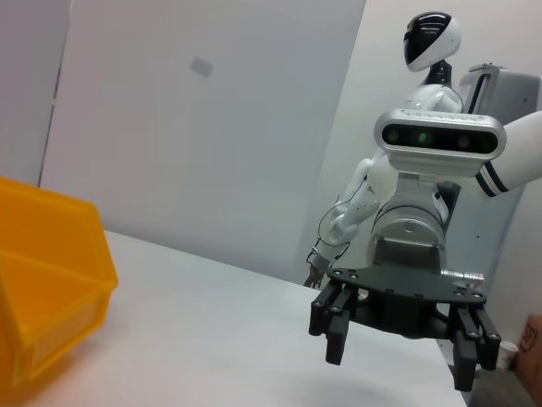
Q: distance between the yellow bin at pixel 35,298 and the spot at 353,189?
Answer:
1681 millimetres
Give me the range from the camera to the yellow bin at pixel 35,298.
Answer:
468 millimetres
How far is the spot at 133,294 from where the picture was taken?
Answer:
614 millimetres
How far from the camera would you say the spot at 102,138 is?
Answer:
813 millimetres
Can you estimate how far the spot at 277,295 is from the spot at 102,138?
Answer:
342 millimetres
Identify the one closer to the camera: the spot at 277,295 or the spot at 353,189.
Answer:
The spot at 277,295
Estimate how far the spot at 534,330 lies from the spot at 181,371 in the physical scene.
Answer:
2655 millimetres
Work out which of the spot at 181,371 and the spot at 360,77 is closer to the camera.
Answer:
The spot at 181,371
